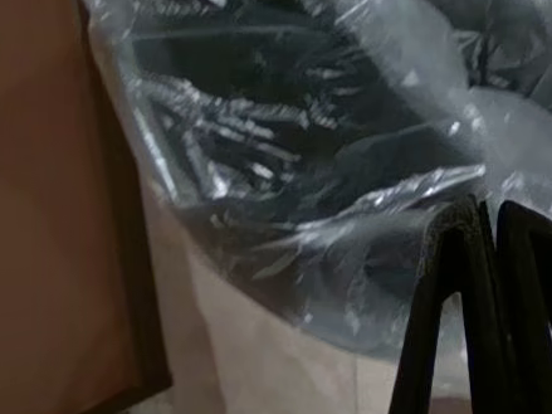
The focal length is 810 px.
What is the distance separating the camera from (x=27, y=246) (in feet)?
2.86

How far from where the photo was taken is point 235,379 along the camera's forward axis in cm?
89.7

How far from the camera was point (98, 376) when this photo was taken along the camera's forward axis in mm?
948

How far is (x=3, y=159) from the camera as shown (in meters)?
0.84

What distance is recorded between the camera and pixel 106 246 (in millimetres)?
928

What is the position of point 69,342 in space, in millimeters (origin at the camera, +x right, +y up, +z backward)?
(-213, -146, -921)

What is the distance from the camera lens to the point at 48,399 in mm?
914

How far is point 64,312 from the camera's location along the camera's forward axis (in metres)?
0.92

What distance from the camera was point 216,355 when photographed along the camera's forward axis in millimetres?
908

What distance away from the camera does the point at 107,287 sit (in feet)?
3.08

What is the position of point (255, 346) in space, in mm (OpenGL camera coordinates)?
(-18, -144, -851)
